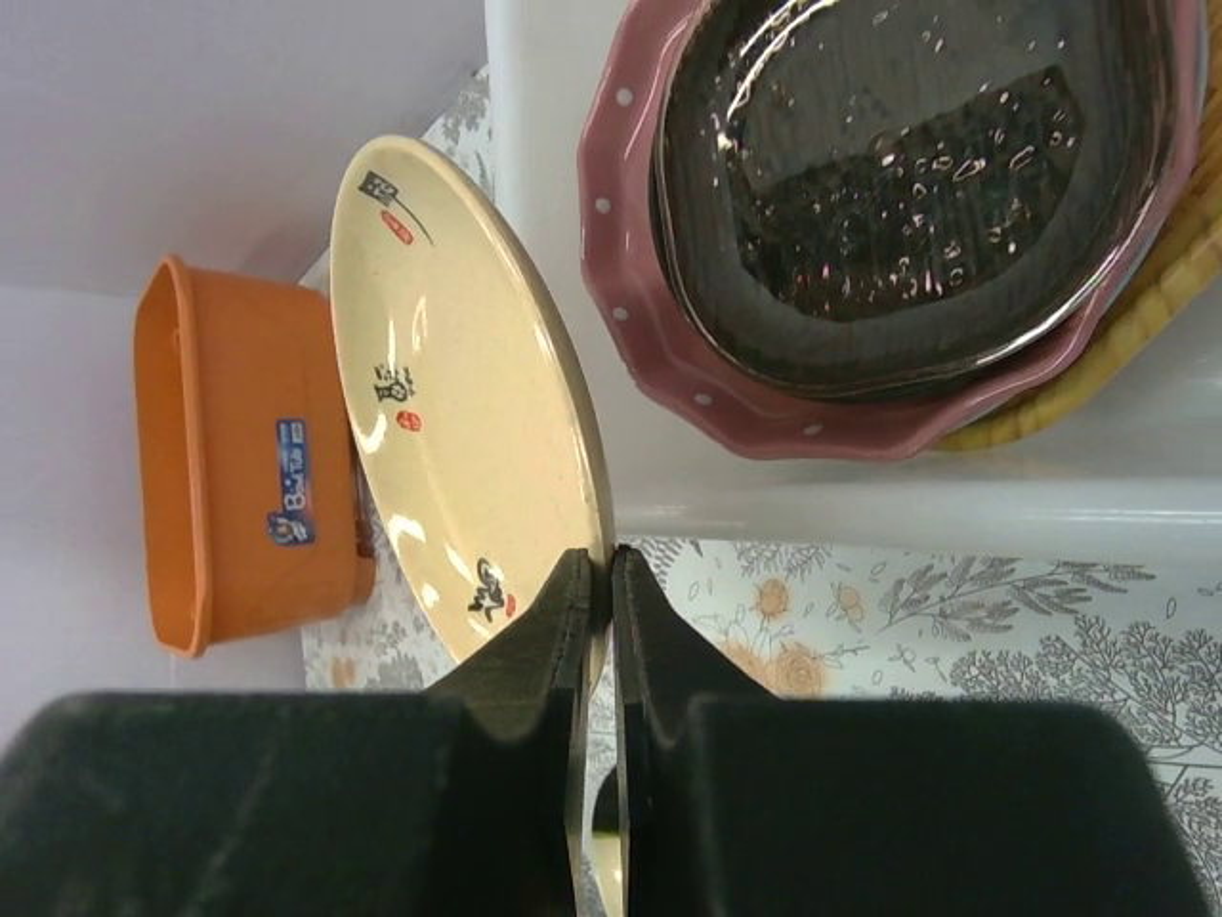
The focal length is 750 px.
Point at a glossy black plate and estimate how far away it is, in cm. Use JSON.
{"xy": [898, 172], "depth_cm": 21.9}
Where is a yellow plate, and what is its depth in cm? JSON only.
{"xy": [1127, 344], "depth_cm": 20.5}
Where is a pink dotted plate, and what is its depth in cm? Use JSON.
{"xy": [631, 285], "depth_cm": 28.8}
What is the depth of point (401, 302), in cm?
22.2
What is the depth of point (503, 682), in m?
0.081
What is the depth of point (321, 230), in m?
0.823
